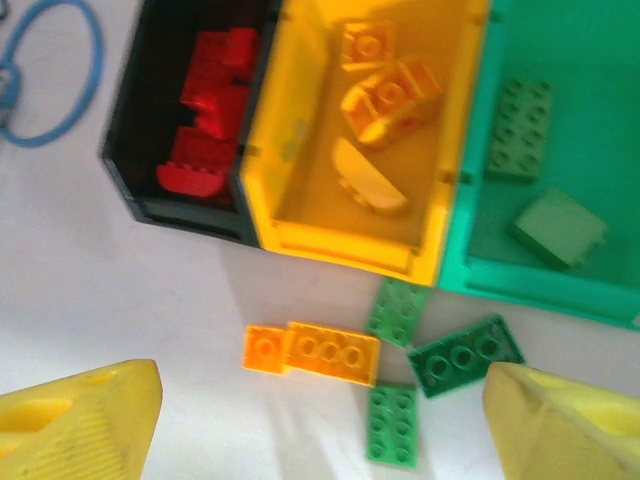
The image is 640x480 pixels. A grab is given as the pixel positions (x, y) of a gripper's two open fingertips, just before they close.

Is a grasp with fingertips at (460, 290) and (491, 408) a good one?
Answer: No

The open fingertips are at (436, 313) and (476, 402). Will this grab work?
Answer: Yes

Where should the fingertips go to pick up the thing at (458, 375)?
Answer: [[443, 315], [482, 393]]

